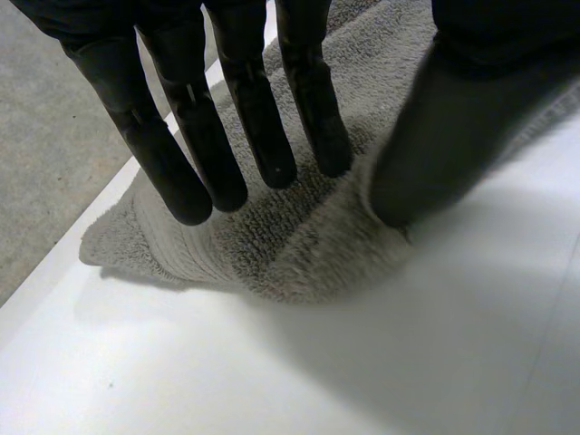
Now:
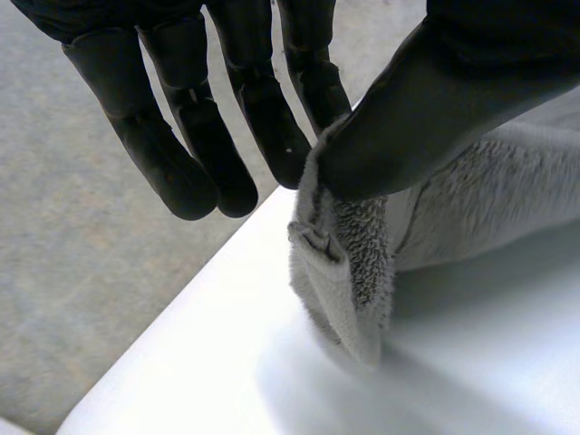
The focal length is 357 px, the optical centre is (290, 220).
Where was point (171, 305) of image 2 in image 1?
[7, 303]
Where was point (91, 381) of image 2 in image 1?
out of view
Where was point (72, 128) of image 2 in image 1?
out of view
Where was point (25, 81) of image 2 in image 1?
out of view
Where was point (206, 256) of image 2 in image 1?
[53, 236]
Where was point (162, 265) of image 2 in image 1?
out of view
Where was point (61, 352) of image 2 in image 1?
out of view
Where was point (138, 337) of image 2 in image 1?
out of view
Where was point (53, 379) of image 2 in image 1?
out of view
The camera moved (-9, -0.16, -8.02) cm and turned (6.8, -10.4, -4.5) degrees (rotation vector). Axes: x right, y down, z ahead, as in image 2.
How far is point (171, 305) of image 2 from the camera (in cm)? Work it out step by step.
Same point in image 1: (7, 303)
Lens distortion: small
With the camera's turn undone = (7, 303) rotated by (-6.8, 10.4, 4.5) degrees = (87, 318)
Disparity in x = 87 - 171 = -84 px
Pixels from centre = 87 - 290 = -203 px
Depth = (focal length * move right - pixels from centre * move ahead) / disparity = (357 * (-9) - (-203) * (-8.02)) / (-84) = (-3213 - 1628.06) / (-84) = -4841.06 / (-84) = 57.6 cm
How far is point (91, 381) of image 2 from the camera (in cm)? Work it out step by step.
Same point in image 1: out of view, so can't triangulate
Depth ≈ 53.6 cm
